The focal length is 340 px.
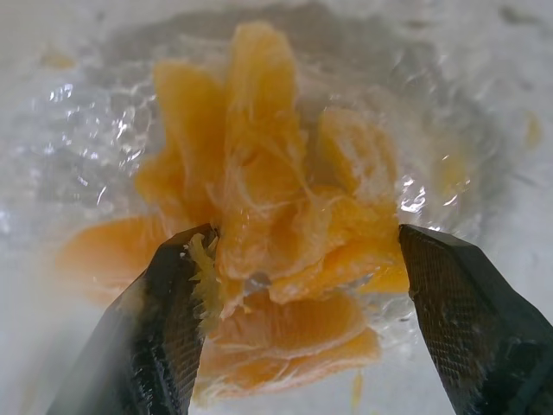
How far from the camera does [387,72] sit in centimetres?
8.6

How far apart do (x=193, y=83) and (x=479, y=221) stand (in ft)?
0.297

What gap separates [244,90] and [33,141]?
6.6 centimetres

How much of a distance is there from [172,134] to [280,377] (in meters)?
0.092

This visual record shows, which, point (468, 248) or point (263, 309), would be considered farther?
point (263, 309)

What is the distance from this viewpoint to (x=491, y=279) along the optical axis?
0.066m

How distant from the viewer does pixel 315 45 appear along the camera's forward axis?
81mm

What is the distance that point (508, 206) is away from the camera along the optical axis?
0.321 ft

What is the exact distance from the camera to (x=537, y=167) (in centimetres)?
9.2

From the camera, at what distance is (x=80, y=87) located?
0.091 meters

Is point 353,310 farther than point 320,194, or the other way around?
point 353,310

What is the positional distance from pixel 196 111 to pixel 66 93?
0.038 m

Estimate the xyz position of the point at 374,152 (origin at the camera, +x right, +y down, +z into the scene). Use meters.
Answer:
(0.026, -0.015, 0.090)

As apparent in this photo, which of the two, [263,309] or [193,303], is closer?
[193,303]

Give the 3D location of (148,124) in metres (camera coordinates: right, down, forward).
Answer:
(-0.035, -0.023, 0.094)

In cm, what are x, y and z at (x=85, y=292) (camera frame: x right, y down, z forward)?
(-6.8, 3.0, 12.0)

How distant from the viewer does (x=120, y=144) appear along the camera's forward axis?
0.098 metres

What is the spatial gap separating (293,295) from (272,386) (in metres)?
0.045

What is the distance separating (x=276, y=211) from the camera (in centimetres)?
8.4

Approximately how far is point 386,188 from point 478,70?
0.036 meters

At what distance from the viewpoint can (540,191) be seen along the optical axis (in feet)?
0.310
